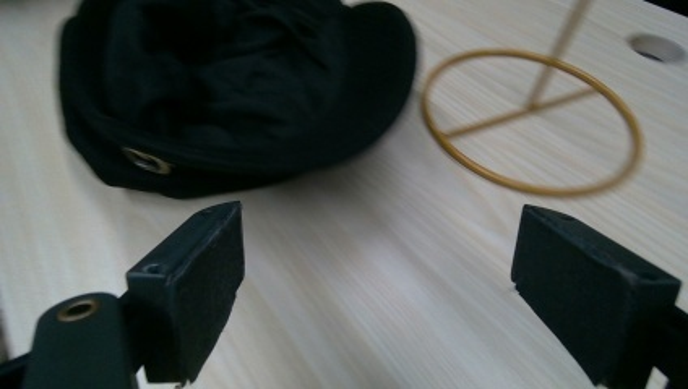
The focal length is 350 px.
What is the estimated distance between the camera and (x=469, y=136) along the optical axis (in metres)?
0.256

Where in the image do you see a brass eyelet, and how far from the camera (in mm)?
[146, 161], 197 mm

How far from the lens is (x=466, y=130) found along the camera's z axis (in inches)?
10.17

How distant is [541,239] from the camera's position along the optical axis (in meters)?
0.084

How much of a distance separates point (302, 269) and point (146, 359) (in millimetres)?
131

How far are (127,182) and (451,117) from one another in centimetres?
22.5

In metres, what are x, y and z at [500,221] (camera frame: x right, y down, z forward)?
(0.096, 0.017, 0.214)

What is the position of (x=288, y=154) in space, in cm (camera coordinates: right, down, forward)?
(-2.9, -2.0, 18.4)

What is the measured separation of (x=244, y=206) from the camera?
21.8 centimetres

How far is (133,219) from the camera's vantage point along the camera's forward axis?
0.211 metres

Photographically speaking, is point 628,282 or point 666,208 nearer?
point 628,282

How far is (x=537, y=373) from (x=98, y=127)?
255 mm

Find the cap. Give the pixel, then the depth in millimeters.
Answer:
[227,89], 245 millimeters

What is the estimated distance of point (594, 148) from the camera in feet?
0.825

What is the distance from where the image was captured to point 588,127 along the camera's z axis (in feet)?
0.865

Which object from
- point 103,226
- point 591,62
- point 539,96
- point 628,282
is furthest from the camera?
point 591,62

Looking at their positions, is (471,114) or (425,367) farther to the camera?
(471,114)

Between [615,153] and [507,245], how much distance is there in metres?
0.123

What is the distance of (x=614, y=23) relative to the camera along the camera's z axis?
0.352 meters
